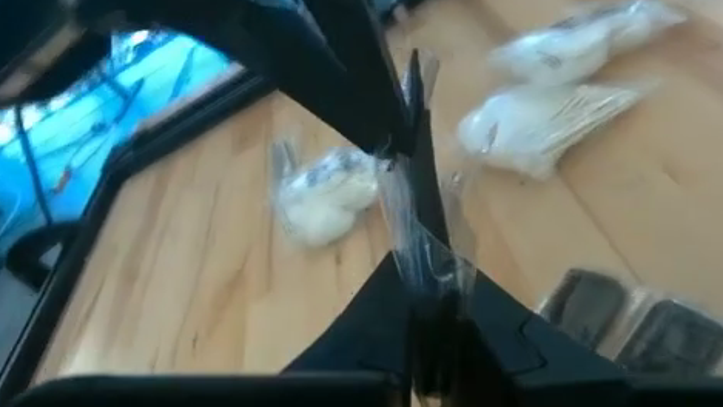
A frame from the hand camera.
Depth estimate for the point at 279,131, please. Roughly 51.5 centimetres.
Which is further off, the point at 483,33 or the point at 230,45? The point at 483,33 is more distant.
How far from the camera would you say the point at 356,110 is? About 12.1 centimetres from the camera.
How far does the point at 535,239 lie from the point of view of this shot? Its depth is about 26.0 centimetres.
